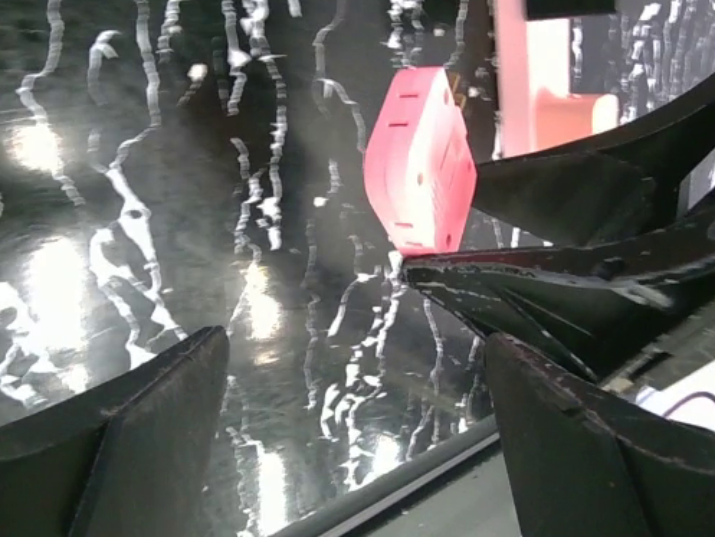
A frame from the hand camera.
Please report the distance between the lens and the surface at [567, 2].
1) 494 millimeters 2) 798 millimeters 3) 306 millimeters 4) 1287 millimeters
3
the depth at the surface at [697, 167]?
1) 107 millimeters 2) 197 millimeters
2
Of the surface at [229, 415] and the surface at [561, 189], which lies nearer to the camera?
1) the surface at [229, 415] 2) the surface at [561, 189]
2
depth from camera for the surface at [71, 55]
1) 295 millimeters 2) 207 millimeters
2
how far between the surface at [567, 2] and the surface at [71, 55]
1) 135 millimeters 2) 252 millimeters
2
Estimate, in the real 3D scene, the distance from the surface at [315, 69] to the surface at [604, 239].
1) 158 millimeters 2) 91 millimeters 3) 273 millimeters 4) 472 millimeters
1
